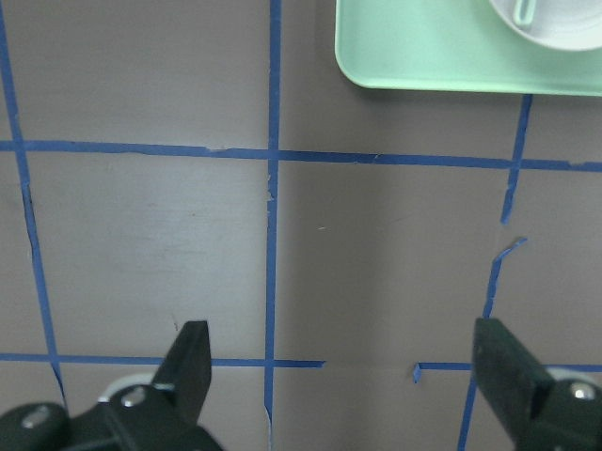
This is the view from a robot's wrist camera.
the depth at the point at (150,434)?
8.3 cm.
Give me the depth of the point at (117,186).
42.9 cm.
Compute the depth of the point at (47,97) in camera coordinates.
40.3 cm.
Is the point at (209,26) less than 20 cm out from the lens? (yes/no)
No.
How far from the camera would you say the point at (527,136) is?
42.9 cm.
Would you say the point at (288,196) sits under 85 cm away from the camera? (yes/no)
Yes.
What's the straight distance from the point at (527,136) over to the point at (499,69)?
7.2 cm.
